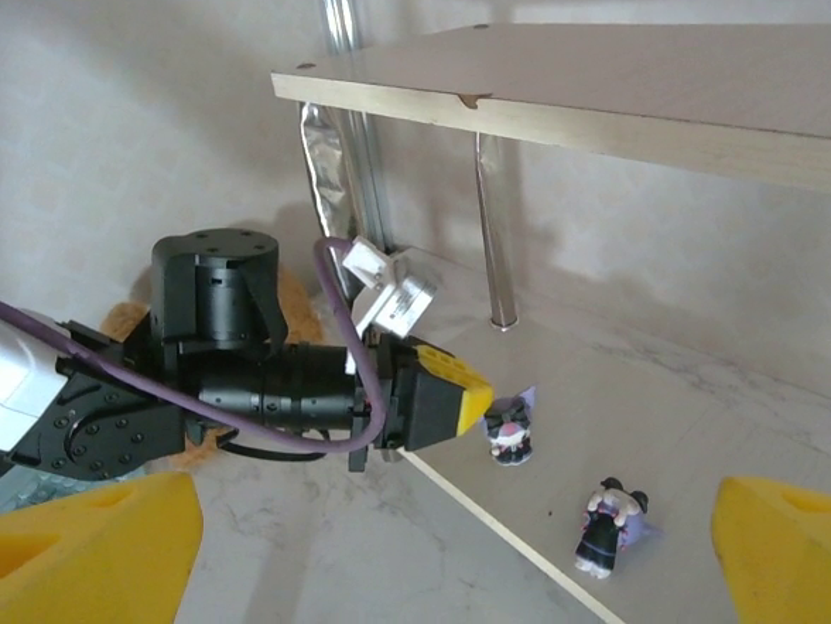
In its own frame, the gripper should go toward the figurine at <614, 517> by 9.6 cm to the right and 19.4 cm down.
The lateral correction needed for the top board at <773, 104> is to the right.
Moving straight along its axis, the tool tip reaches the level of the top board after 11.6 cm.
Looking down the gripper's axis, the fingertips are behind the figurine at <614, 517> by 17.9 cm.
